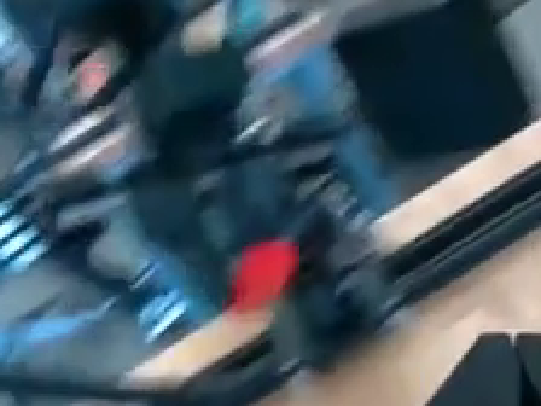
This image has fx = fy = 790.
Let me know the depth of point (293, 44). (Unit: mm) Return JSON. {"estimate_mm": 1947}
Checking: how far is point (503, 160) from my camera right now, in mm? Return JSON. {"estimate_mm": 821}
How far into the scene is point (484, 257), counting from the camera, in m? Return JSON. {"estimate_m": 0.705}
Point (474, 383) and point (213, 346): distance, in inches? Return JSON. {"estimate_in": 30.0}
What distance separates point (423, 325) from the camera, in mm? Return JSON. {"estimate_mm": 678}
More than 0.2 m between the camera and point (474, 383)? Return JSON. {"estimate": false}
